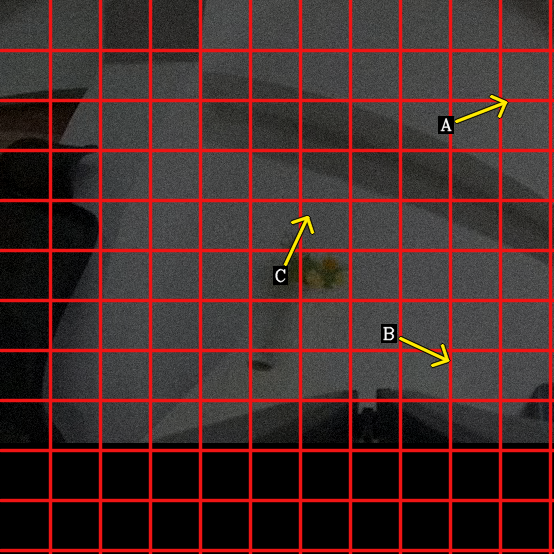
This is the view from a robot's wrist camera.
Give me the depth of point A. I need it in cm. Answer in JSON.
{"estimate_cm": 58.3}

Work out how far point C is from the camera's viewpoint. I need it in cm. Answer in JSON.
{"estimate_cm": 71.9}

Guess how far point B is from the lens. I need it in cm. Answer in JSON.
{"estimate_cm": 54.7}

